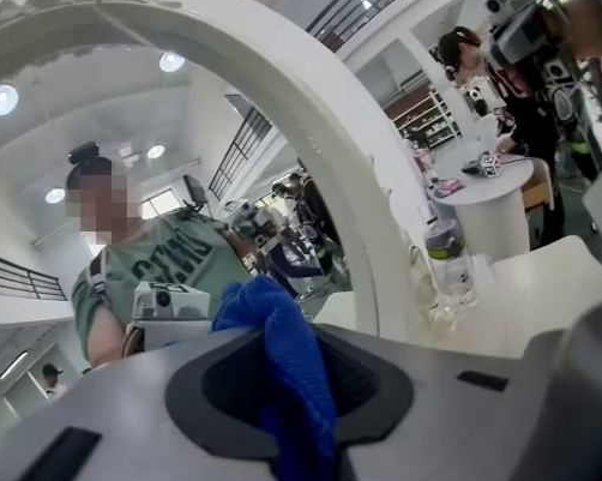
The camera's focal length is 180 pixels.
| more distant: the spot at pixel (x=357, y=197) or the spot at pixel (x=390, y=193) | The spot at pixel (x=390, y=193). |
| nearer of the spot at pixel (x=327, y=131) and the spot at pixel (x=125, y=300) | The spot at pixel (x=327, y=131). |
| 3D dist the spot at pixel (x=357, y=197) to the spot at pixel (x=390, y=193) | 9.3cm. |
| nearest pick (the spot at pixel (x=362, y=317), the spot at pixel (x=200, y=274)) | The spot at pixel (x=362, y=317). |
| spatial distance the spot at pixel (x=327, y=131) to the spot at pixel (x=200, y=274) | 44.1cm. |
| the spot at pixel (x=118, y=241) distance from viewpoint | 37.0cm. |
